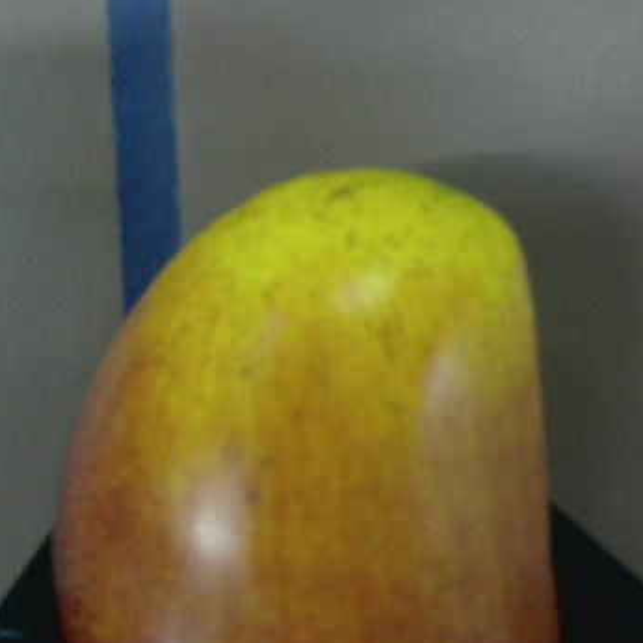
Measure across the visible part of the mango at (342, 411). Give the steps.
Real size ≈ 5.8 cm
Endpoints: (84, 411), (541, 411)
Size in the image = 541 - 84 = 457 px
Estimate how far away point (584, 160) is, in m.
0.136
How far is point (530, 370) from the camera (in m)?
0.109
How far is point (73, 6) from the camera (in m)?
0.134
